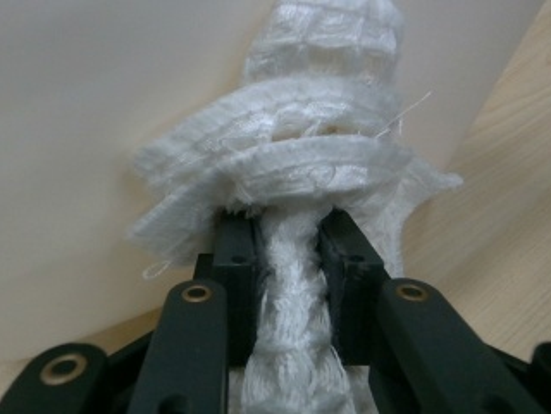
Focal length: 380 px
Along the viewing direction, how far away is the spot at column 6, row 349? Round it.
14 cm.
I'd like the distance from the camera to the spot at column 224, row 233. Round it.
9 cm.
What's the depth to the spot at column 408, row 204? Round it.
12 cm.
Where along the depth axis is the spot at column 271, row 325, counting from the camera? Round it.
8 cm.
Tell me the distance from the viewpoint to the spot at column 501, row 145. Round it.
23 cm.
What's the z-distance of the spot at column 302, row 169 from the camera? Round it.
8 cm.
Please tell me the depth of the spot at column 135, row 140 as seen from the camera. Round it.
9 cm.
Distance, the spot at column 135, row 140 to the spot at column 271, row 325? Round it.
5 cm.
